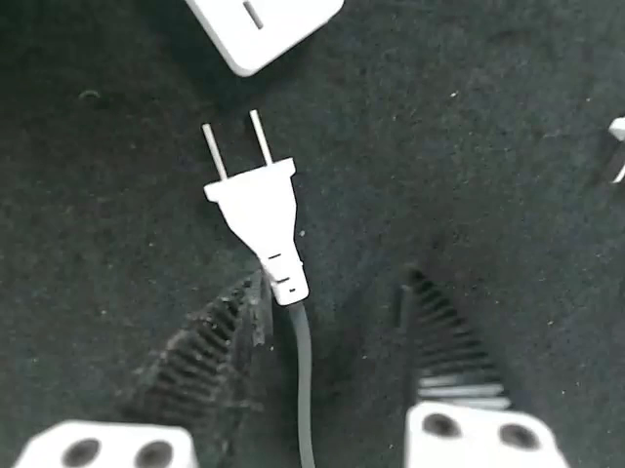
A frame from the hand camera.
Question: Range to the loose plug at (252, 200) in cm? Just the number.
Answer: 11.4

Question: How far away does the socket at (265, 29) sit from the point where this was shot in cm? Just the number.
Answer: 10.0

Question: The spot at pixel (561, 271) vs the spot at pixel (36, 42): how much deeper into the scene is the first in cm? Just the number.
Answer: 4.9

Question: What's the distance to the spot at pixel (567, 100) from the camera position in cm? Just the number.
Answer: 14.0

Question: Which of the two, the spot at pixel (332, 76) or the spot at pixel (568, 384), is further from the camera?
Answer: spot at pixel (568, 384)

